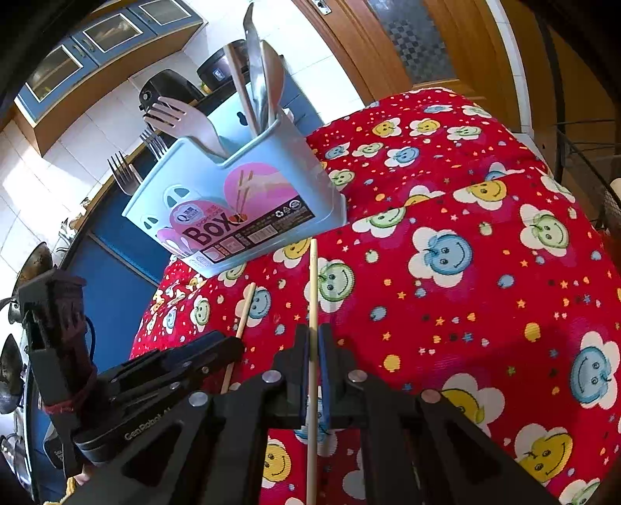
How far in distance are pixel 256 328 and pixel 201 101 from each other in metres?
0.871

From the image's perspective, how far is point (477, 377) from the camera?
0.080 metres

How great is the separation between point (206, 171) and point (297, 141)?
0.235ft

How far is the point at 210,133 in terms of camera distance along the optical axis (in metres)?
0.131

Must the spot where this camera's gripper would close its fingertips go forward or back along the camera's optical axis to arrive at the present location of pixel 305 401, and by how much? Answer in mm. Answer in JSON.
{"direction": "back", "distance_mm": 56}

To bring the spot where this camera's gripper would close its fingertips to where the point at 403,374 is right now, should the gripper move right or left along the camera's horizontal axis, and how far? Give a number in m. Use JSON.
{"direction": "right", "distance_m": 0.044}

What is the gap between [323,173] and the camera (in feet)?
0.637

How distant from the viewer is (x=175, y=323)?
0.249 metres

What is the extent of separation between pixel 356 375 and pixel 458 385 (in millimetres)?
51

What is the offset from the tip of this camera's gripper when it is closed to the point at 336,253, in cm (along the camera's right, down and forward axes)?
(1.6, -4.8, 3.5)

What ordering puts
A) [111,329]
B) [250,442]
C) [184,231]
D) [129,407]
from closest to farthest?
[250,442]
[129,407]
[184,231]
[111,329]

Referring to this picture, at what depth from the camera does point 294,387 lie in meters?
0.078

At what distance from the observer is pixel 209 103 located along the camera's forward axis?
0.673 m

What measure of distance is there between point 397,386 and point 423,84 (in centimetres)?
134.7

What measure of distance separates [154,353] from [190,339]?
0.203 feet

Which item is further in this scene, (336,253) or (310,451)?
(336,253)

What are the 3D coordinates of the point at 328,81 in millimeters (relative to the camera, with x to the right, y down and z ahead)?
(93, -1037, 1009)

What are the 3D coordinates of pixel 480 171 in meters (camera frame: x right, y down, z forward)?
(0.135, -0.078, 0.143)

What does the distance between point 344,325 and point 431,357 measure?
0.056 meters

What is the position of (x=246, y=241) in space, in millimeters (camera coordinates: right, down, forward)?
(-58, -26, 207)

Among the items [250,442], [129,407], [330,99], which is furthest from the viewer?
[330,99]

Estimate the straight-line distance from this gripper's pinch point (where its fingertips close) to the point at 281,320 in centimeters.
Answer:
4.8

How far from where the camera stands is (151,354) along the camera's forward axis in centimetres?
17.0

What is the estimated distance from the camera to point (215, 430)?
0.061 m

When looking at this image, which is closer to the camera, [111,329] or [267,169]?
[267,169]

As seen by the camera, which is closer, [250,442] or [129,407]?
[250,442]

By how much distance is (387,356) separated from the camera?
0.114m
